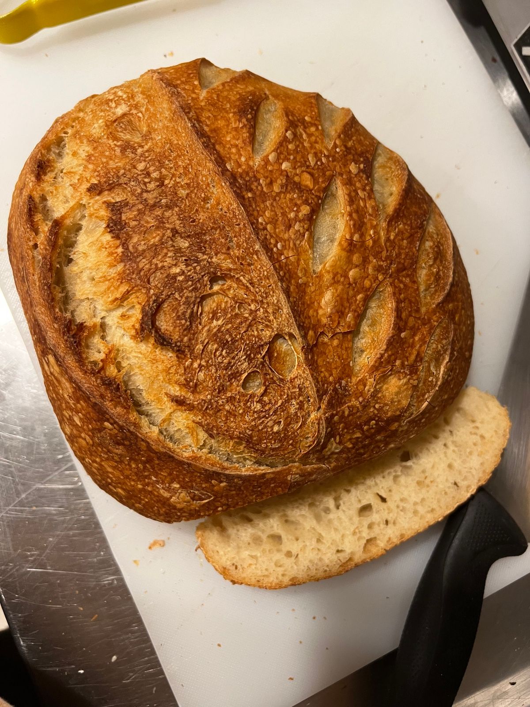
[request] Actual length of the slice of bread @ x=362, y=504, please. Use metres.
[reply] 0.164
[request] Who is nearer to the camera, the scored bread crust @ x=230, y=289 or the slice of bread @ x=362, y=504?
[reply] scored bread crust
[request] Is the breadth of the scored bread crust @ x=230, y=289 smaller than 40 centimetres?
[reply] Yes.
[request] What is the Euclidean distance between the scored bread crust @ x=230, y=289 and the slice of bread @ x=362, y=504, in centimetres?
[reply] 13.7
